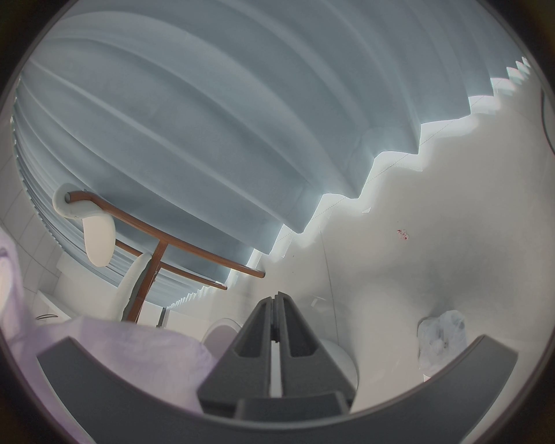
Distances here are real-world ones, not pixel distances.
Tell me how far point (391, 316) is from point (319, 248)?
0.939ft

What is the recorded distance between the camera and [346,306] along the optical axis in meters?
0.31

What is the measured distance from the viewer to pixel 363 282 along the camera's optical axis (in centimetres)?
31.3

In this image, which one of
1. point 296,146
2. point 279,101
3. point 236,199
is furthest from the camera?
point 236,199

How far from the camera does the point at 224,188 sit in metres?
0.48

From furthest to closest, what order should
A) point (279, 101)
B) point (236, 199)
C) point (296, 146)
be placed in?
point (236, 199) > point (296, 146) > point (279, 101)

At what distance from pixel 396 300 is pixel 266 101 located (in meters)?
0.49

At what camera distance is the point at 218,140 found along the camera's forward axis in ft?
1.17

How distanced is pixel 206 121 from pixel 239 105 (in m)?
0.10

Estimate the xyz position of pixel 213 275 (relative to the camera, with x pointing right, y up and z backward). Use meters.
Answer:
(-0.345, -0.286, -0.753)

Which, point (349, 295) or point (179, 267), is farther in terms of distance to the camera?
point (179, 267)

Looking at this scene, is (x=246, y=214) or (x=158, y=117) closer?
(x=158, y=117)

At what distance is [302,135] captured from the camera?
305 millimetres

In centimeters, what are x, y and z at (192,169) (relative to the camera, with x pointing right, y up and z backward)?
(-27.0, 16.9, -42.6)

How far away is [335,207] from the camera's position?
0.51 metres

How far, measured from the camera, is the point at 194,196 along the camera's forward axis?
0.44 meters

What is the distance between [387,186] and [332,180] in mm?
173

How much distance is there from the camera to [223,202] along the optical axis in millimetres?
493

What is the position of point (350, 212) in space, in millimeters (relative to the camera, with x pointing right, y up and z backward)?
(233, 33, -449)

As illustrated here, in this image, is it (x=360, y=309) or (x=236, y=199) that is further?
(x=236, y=199)

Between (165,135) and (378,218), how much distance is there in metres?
0.60

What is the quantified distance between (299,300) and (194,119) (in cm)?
58.6

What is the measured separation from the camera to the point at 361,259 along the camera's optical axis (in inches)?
13.68
